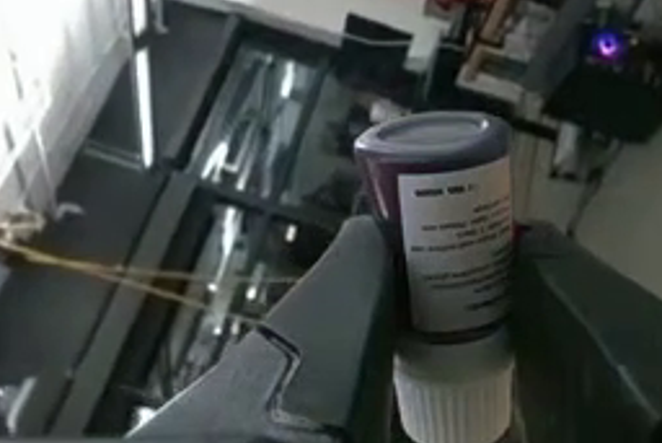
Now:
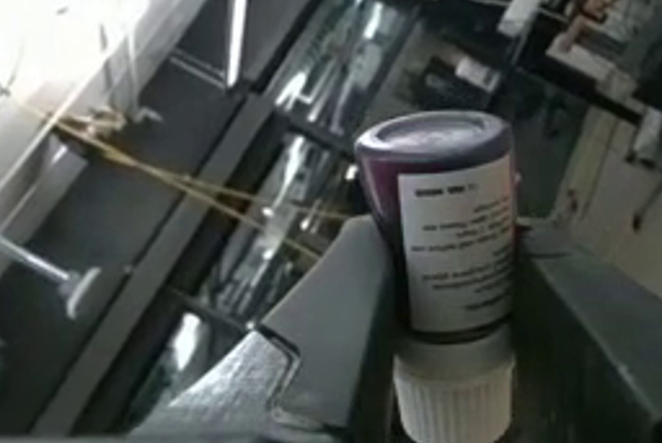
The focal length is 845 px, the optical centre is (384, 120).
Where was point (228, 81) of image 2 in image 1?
[146, 162]
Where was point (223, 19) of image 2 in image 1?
[130, 101]
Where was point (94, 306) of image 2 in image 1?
[37, 418]
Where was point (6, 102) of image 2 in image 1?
out of view
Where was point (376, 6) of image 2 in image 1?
[287, 64]
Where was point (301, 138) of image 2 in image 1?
[232, 208]
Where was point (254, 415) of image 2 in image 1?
on the gripper
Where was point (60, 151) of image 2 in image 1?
out of view
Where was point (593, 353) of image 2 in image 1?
on the gripper
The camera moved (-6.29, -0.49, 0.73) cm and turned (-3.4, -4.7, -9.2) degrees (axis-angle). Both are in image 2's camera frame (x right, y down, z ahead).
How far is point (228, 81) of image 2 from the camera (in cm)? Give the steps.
In image 1: (146, 162)
Lens distortion: small
Without the rotation = (146, 162) rotated by (3.4, 4.7, 9.2) degrees = (219, 79)
Shift in x = 219 − 228 = -9 px, too small to triangulate
Depth ≈ 478.6 cm
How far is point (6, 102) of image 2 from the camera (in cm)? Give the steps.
In image 1: out of view, so can't triangulate
Depth ≈ 375.1 cm
